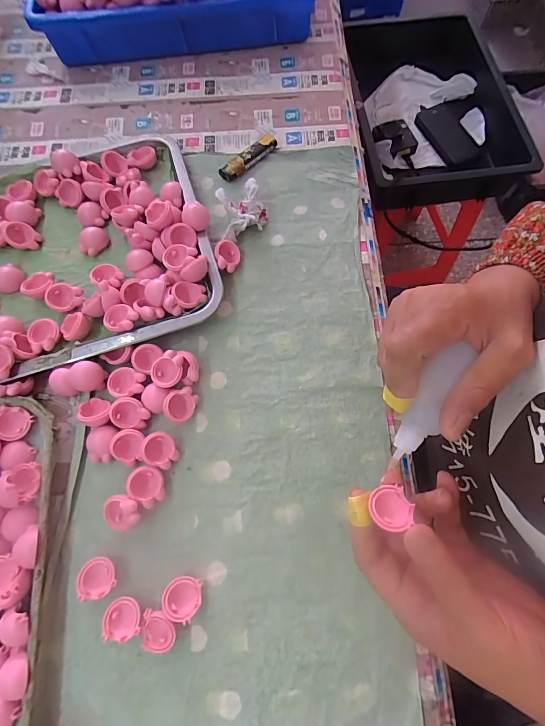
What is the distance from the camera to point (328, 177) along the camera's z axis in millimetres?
423

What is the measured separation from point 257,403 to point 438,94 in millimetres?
842

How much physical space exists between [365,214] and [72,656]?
0.498 meters

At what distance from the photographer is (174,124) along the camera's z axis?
0.464 meters

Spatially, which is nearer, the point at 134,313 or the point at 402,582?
the point at 402,582

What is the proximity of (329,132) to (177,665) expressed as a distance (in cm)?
56.5

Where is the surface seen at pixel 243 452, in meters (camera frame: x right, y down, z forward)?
(-0.025, 0.083, 0.341)

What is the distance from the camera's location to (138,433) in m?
0.337

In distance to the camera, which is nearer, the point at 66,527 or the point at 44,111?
the point at 66,527

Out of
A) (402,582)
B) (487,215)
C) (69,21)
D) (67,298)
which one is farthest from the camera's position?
(487,215)

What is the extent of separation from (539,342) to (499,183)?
58.7 cm

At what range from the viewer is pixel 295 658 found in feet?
0.957

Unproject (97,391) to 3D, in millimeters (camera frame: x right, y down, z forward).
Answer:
(-166, 27, 363)

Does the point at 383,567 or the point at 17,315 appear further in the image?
the point at 17,315

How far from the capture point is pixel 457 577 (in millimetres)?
216

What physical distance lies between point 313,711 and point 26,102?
727 millimetres

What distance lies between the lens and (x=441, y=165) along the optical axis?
28.89 inches

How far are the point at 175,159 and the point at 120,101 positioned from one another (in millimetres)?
143

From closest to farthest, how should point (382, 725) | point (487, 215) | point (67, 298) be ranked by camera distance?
point (382, 725), point (67, 298), point (487, 215)

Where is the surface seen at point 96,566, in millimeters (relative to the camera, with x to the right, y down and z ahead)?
(-142, 166, 311)

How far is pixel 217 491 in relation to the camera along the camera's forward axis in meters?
0.332

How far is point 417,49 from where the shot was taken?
76.2 cm

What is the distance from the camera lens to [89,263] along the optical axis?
0.407m
